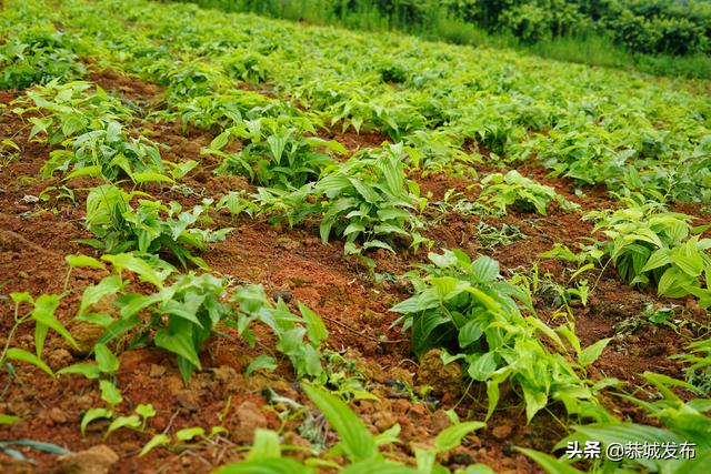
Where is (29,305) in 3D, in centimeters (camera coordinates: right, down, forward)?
(-101, 21, 199)

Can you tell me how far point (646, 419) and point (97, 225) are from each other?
203cm

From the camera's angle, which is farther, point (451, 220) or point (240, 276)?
point (451, 220)

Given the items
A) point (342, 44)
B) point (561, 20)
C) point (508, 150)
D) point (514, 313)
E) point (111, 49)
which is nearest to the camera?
point (514, 313)

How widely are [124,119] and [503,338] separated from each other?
112 inches

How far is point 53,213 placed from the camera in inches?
104

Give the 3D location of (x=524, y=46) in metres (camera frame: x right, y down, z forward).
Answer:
(2.97, -3.35, 11.30)

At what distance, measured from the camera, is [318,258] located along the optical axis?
2.75m

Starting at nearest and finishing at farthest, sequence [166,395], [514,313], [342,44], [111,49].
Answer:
[166,395], [514,313], [111,49], [342,44]

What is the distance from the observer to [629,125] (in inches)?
216

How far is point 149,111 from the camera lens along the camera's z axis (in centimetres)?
421

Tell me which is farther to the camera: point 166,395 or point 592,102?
point 592,102

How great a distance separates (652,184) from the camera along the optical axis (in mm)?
3820

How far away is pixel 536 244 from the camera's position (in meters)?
3.16

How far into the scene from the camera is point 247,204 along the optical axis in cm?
288

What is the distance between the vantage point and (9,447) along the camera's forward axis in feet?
4.82

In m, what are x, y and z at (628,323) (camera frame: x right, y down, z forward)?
(1.09, 0.35, 2.58)

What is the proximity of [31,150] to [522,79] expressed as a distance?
5391mm

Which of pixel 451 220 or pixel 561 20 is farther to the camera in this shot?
pixel 561 20

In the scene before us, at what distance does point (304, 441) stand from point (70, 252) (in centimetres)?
124

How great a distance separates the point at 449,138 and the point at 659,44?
30.0ft

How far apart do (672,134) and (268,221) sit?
3.92 m

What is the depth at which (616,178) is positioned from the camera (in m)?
3.97
